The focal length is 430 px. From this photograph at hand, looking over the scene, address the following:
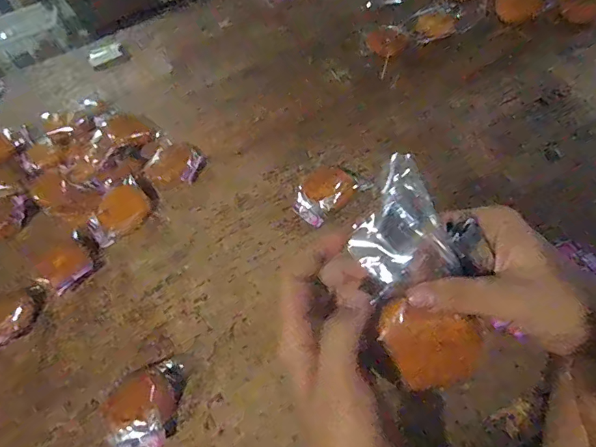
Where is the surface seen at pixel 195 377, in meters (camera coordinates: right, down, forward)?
(-0.124, 0.188, 0.547)

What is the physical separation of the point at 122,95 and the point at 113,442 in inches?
27.93

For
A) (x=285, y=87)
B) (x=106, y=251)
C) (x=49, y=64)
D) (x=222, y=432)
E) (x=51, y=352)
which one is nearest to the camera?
(x=222, y=432)

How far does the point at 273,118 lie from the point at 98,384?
505mm

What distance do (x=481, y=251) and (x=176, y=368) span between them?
422 mm

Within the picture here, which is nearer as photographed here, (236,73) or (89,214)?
(89,214)

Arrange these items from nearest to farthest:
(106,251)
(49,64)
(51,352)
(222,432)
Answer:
(222,432) → (51,352) → (106,251) → (49,64)

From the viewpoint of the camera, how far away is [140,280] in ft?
2.147

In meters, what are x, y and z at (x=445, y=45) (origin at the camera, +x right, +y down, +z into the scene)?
(0.263, -0.318, 0.734)

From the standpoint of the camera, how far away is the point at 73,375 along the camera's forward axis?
1.934ft

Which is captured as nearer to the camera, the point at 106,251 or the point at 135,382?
the point at 135,382

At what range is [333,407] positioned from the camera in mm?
236

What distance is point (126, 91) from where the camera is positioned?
0.951m

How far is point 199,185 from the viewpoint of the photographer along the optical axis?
72.4 centimetres

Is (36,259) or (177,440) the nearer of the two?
(177,440)

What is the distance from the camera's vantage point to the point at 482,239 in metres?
0.268

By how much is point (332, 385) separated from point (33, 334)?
562 mm

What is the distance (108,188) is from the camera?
0.734 m

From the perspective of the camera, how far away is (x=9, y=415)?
575 mm

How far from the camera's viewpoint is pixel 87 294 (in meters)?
0.650

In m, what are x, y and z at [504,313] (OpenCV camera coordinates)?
(0.127, 0.054, 0.260)

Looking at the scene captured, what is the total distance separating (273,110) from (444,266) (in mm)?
604

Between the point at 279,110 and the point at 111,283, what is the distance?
1.360 ft
